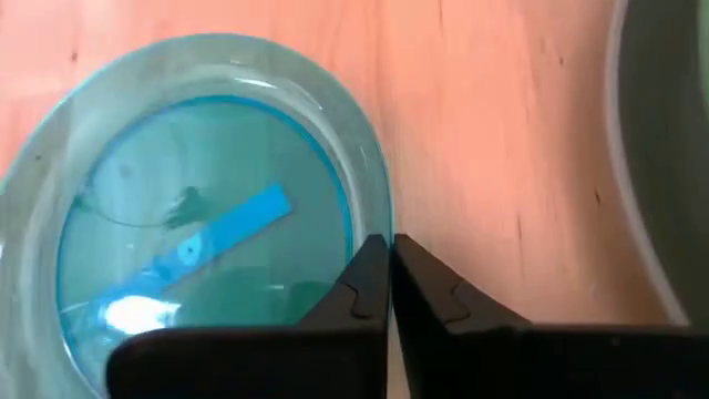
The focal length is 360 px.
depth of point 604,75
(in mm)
110 millimeters
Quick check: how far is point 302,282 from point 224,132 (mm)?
63 millimeters
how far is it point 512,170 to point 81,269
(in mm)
158 millimeters
